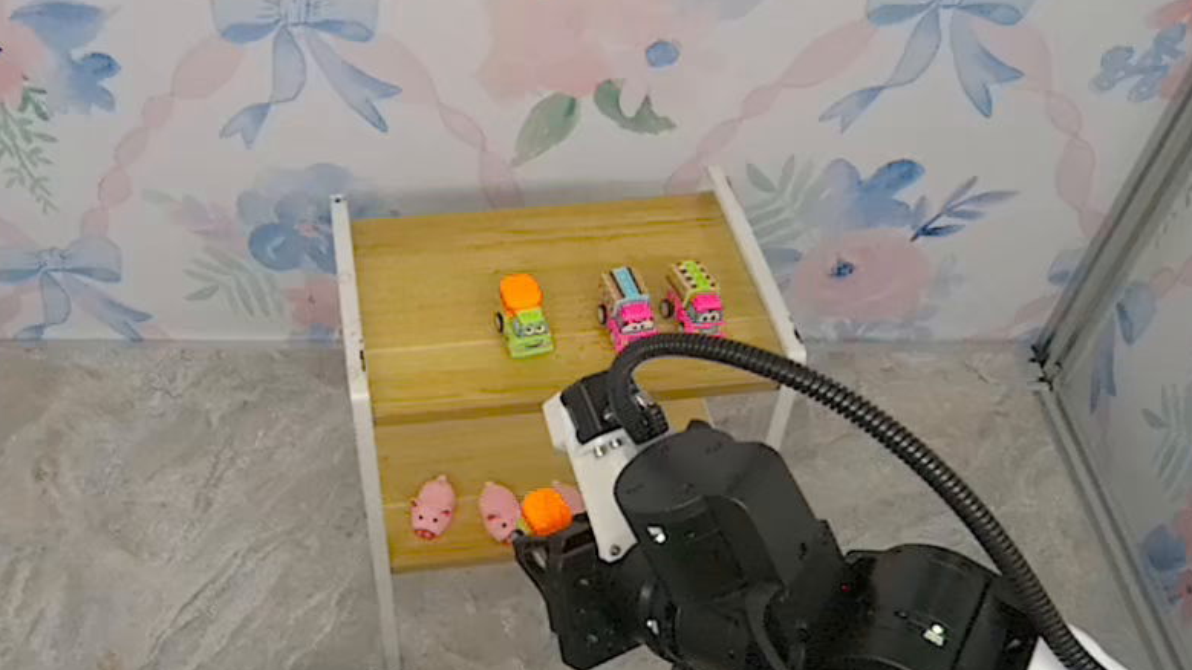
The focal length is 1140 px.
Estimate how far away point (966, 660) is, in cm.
44.4
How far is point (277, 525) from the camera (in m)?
1.086
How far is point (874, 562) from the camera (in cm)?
49.4
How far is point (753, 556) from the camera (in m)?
0.466
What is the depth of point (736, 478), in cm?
46.2
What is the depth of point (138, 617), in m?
1.026
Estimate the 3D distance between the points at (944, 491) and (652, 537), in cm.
11.5
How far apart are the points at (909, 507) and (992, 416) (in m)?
0.158
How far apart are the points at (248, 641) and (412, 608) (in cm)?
14.8
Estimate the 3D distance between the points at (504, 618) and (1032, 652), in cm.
60.4
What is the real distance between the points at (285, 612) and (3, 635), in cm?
24.8
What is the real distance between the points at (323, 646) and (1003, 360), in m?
0.781
